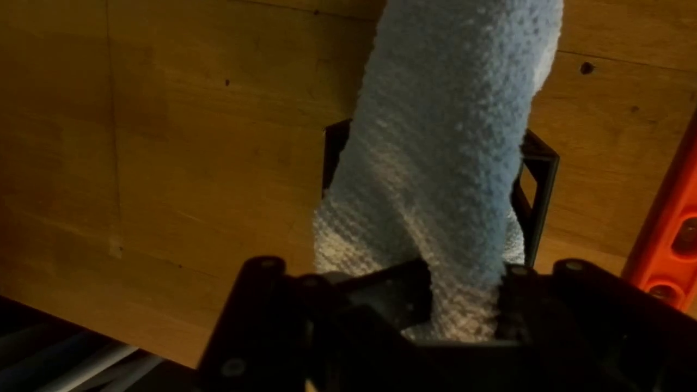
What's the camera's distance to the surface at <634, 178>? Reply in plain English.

The camera is separated from the surface at <634, 178> by 32.7 centimeters.

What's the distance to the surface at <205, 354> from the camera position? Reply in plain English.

By my estimate, the surface at <205, 354> is 9.0 centimeters from the camera.

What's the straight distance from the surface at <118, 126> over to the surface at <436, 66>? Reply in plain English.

From the surface at <118, 126> to the surface at <436, 66> it is 44.3 centimeters.

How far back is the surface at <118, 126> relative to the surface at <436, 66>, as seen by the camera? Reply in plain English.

Measured from the camera, the surface at <118, 126> sits behind the surface at <436, 66> by 33.0 centimeters.

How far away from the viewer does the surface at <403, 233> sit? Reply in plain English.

The surface at <403, 233> appears at a camera distance of 13.8 centimeters.

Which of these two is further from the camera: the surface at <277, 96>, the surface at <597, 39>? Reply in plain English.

Comparing how far the surface at <277, 96> and the surface at <597, 39> are from the camera, the farther is the surface at <277, 96>.

